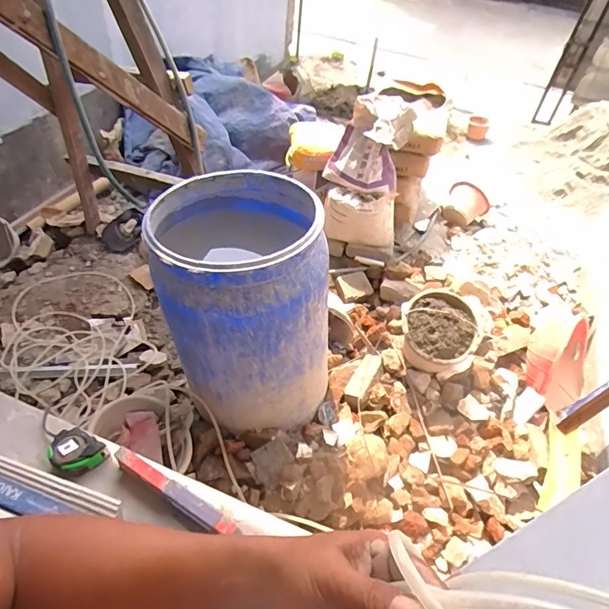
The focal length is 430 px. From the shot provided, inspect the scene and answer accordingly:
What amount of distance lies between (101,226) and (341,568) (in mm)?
2047

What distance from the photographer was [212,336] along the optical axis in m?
1.048

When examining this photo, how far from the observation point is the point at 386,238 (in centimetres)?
199.5

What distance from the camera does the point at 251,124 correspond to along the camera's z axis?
7.928 feet

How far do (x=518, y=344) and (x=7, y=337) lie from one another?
6.515ft

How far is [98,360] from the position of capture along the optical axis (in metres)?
1.587

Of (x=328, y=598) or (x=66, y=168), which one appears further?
(x=66, y=168)

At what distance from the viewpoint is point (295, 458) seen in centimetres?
125.6

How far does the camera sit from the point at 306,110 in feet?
8.559

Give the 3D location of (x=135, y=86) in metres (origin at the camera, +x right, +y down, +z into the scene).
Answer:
(-0.467, -0.602, 1.189)

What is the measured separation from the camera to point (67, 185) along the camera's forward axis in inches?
82.47

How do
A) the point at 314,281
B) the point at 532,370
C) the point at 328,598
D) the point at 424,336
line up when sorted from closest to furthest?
1. the point at 328,598
2. the point at 314,281
3. the point at 424,336
4. the point at 532,370

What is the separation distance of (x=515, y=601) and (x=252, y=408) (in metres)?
1.053

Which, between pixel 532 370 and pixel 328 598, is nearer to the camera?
pixel 328 598

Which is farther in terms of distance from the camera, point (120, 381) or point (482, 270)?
point (482, 270)

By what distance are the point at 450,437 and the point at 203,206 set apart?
1.081 meters

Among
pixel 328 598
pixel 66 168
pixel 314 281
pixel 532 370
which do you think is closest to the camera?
pixel 328 598

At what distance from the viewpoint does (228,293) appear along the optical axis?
96.5 centimetres

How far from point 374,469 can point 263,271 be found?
772 mm

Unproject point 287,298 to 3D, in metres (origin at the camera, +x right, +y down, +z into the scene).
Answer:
(-0.040, -0.014, 1.022)

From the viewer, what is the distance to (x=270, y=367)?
114.6 cm

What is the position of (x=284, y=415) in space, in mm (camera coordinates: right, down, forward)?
(-60, 336, 1305)

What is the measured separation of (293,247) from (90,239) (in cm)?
141.7
